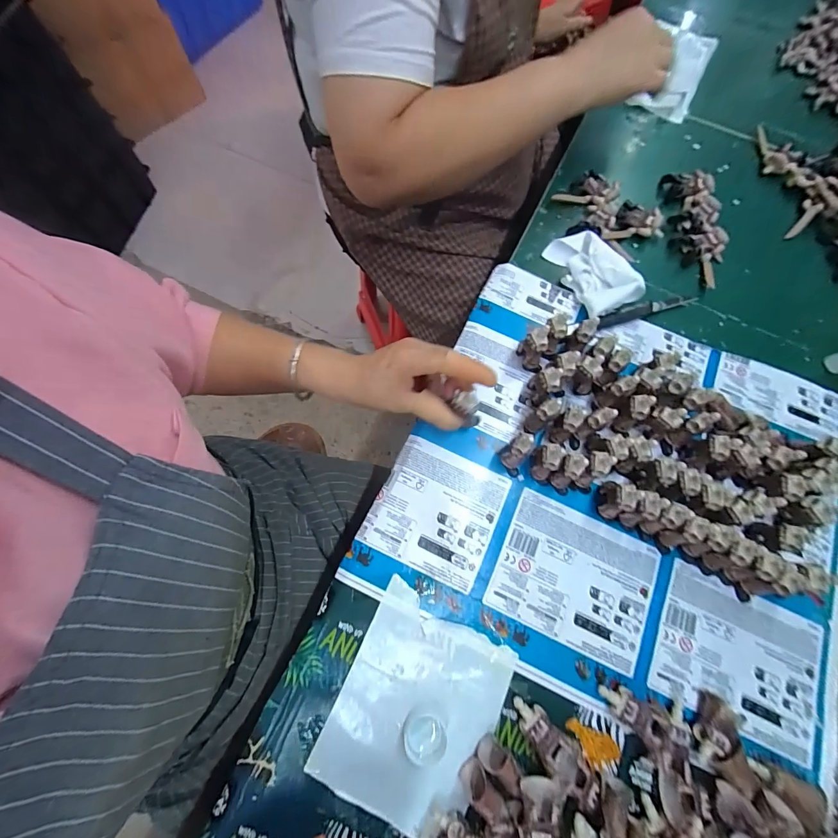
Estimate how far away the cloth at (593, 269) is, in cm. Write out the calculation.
Edge pixels: (567, 236), (622, 305)
True size across the view ≈ 10.0 cm
Size in pixels = sqrt((622 - 567)^2 + (305 - 236)^2) = 88 px
Focal length ≈ 360 px
Distance = focal length * true size / size in pixels = 360 * 10.0 / 88 = 40.9 cm
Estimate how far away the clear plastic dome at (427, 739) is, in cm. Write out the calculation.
Edge pixels: (424, 713), (424, 766)
True size across the view ≈ 4.0 cm
Size in pixels = 766 - 713 = 53 px
Distance = focal length * true size / size in pixels = 360 * 4.0 / 53 = 27.2 cm
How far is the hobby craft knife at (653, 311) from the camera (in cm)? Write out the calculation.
Edge pixels: (597, 324), (696, 299)
True size across the view ≈ 11.5 cm
Size in pixels = sqrt((696 - 597)^2 + (324 - 299)^2) = 102 px
Distance = focal length * true size / size in pixels = 360 * 11.5 / 102 = 40.6 cm
